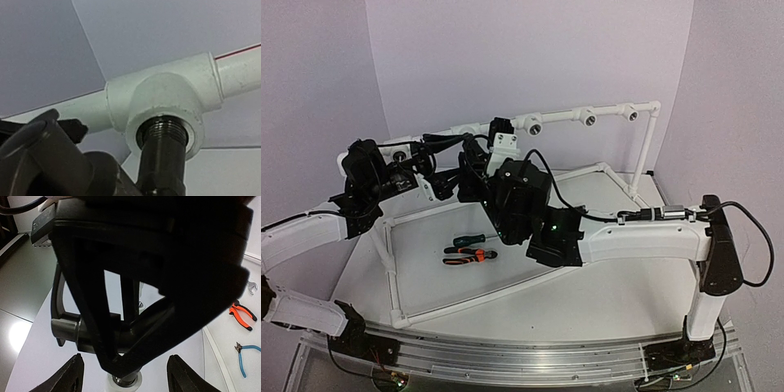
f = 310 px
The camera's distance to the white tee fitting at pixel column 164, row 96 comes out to 5.8 inches.
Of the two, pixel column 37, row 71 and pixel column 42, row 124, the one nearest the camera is pixel column 42, row 124.
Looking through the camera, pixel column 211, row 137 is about 29.3 inches away.
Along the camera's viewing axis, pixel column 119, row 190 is 2.8 inches out.
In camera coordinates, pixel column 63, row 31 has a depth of 27.8 inches.
